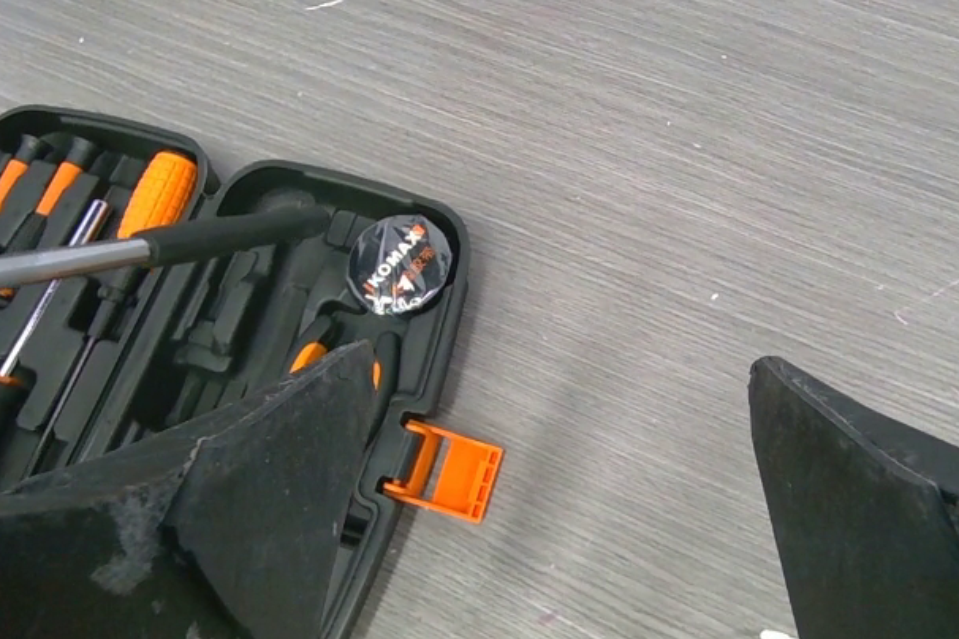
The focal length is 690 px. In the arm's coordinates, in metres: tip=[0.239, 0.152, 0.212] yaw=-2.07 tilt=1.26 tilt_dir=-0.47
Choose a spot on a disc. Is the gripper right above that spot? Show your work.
Disc: pixel (402, 252)
Going straight down, the gripper lands at: (593, 476)
Offset right in the image ~ -0.094 m
Offset up in the image ~ 0.106 m
Image right, in the arm's axes = (cos(yaw), sin(yaw)) = (cos(-2.07), sin(-2.07)) = (-0.479, -0.878)
Image up, in the arm's axes = (-sin(yaw), cos(yaw)) = (0.878, -0.479)
Move = offset right * image right + offset up * image up = -0.094 * (-0.479, -0.878) + 0.106 * (0.878, -0.479) = (0.138, 0.032) m
Goal = tip + move = (0.239, 0.152) + (0.138, 0.032) = (0.377, 0.184) m
Distance to move = sqrt(0.138**2 + 0.032**2) = 0.142 m
Lined up (within 0.02 m)? 0.142 >= 0.02, so no
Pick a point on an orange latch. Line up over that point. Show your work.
Orange latch: pixel (472, 461)
Going straight down, the gripper lands at: (593, 476)
Offset right in the image ~ -0.057 m
Offset up in the image ~ 0.006 m
Image right, in the arm's axes = (cos(yaw), sin(yaw)) = (cos(-2.07), sin(-2.07)) = (-0.479, -0.878)
Image up, in the arm's axes = (-sin(yaw), cos(yaw)) = (0.878, -0.479)
Move = offset right * image right + offset up * image up = -0.057 * (-0.479, -0.878) + 0.006 * (0.878, -0.479) = (0.033, 0.047) m
Goal = tip + move = (0.239, 0.152) + (0.033, 0.047) = (0.272, 0.199) m
Distance to move = sqrt(0.033**2 + 0.047**2) = 0.057 m
Lined up to begin with (within 0.02 m)? 0.057 >= 0.02, so no
